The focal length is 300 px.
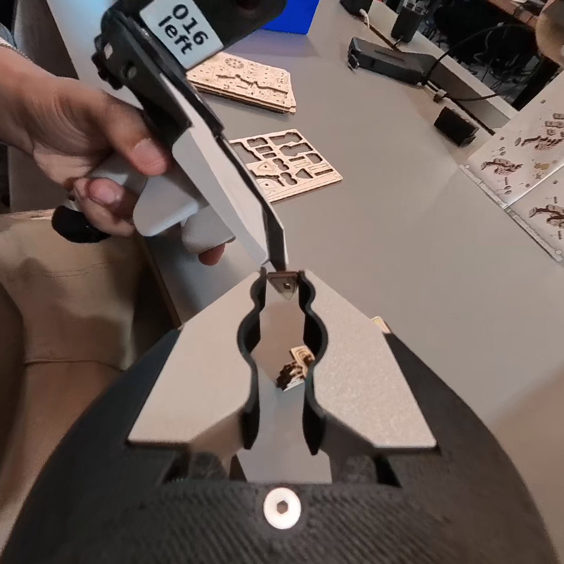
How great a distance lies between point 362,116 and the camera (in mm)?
440

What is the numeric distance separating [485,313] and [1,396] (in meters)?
0.371

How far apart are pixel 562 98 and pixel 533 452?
397 mm

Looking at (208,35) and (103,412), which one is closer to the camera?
(103,412)

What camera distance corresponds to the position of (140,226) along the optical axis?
0.154m

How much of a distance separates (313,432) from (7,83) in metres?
0.242

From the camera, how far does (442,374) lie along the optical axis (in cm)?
23.2

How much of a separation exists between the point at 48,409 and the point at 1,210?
113.5 centimetres

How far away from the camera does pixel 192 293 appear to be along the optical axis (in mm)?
217

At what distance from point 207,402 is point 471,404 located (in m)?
0.231

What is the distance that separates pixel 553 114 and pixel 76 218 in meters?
0.511

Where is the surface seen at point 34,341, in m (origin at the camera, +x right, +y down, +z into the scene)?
(-0.194, 0.048, 0.237)

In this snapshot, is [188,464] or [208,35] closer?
[188,464]

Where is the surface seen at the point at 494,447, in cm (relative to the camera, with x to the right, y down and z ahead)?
(4.4, 3.5, 6.1)

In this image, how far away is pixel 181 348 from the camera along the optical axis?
0.086 meters

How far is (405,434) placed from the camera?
0.063 metres

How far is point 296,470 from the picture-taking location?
0.557 feet

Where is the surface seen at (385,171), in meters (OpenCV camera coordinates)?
(0.126, -0.133, 0.377)

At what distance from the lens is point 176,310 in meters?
0.207

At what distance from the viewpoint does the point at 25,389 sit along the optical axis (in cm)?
21.3

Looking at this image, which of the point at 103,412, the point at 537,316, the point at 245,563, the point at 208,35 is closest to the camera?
the point at 245,563

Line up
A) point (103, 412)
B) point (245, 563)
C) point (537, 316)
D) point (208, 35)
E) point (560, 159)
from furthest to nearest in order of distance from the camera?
point (560, 159) → point (537, 316) → point (208, 35) → point (103, 412) → point (245, 563)
